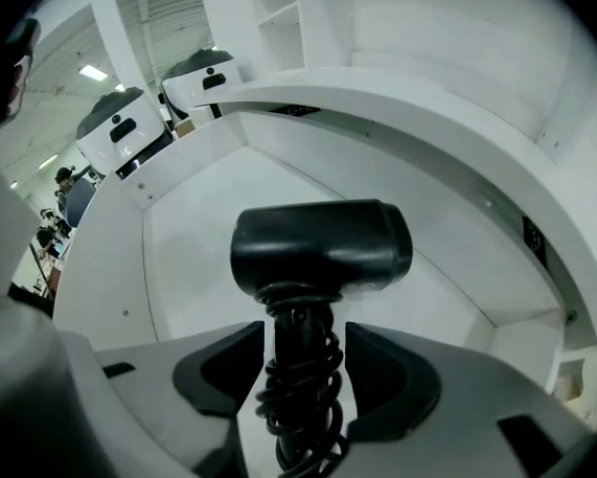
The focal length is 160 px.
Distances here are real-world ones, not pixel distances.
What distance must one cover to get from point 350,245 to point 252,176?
23.3 cm

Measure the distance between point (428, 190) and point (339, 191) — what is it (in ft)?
0.35

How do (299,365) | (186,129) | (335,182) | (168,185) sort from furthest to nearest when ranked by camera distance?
(186,129)
(168,185)
(335,182)
(299,365)

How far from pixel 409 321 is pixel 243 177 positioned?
1.024 feet

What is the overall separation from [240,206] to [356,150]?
0.556 feet

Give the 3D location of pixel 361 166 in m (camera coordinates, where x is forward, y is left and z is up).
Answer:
(0.150, -0.065, 0.075)

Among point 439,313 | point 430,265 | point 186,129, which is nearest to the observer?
point 439,313

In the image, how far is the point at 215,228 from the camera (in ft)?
0.68

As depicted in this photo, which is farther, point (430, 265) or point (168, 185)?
point (168, 185)

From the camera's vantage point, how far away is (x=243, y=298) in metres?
0.15

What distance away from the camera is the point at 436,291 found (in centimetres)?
12.9

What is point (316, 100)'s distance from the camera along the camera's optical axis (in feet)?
0.29

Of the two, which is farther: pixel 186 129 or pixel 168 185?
pixel 186 129

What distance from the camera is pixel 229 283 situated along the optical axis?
162 millimetres

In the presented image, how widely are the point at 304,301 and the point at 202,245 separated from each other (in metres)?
0.17

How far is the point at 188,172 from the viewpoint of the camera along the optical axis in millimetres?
286

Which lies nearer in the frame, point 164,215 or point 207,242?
point 207,242

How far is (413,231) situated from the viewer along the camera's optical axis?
0.14 metres

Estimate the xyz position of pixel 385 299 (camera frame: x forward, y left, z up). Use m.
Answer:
(0.137, -0.085, -0.059)

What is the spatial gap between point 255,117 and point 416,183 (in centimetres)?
27.8

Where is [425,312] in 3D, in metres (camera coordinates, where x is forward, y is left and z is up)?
(0.122, -0.126, -0.072)

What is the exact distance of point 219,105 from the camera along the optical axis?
0.843ft

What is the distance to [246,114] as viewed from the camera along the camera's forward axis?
0.841 ft
